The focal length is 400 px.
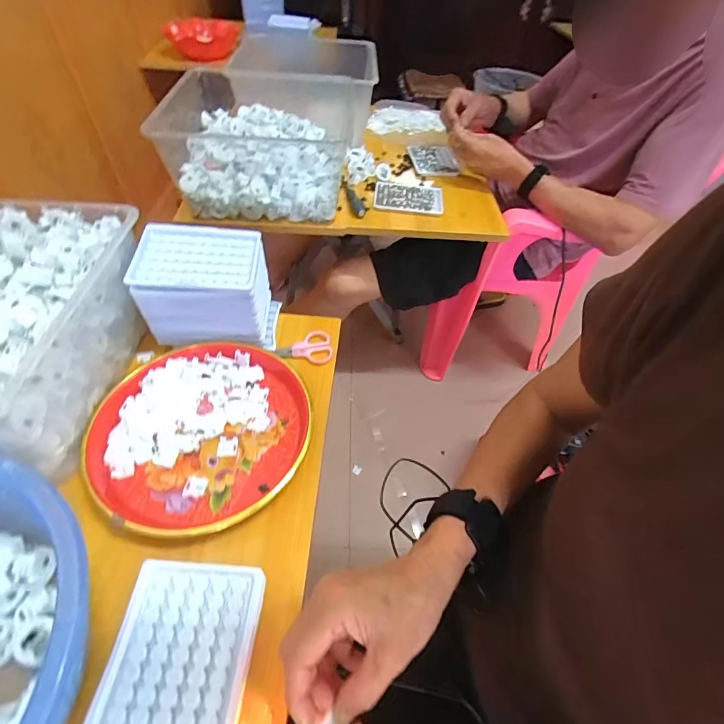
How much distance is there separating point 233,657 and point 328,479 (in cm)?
61.4

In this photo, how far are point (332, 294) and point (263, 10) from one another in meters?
0.95

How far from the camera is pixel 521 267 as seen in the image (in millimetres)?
903

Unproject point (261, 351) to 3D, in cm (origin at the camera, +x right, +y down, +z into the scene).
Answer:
(-12.2, -1.3, 48.3)

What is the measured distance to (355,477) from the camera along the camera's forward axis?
92.3 centimetres

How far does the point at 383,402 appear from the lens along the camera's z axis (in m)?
1.09

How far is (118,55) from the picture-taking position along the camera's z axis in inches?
44.04

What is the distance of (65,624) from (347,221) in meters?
0.65

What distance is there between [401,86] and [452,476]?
1.60 meters

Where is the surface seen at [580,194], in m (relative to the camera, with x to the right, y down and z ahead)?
(0.406, -0.312, 0.741)

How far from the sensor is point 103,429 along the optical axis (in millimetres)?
411

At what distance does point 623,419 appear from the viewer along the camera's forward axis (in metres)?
0.22

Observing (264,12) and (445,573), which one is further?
(264,12)

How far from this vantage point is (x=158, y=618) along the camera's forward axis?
0.30 metres

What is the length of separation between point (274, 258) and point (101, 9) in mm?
742

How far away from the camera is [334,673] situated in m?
0.28

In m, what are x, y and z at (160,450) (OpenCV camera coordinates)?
(-0.208, 0.092, 0.411)

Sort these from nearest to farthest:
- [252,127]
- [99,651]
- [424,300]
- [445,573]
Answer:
[445,573] → [99,651] → [252,127] → [424,300]

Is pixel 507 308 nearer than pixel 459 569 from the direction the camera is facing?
No

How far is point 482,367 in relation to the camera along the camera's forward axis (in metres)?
1.19

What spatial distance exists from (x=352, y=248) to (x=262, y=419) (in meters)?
0.62

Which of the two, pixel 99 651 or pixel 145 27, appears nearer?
pixel 99 651

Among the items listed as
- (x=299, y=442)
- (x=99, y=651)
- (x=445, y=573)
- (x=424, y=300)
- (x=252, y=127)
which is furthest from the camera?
(x=424, y=300)
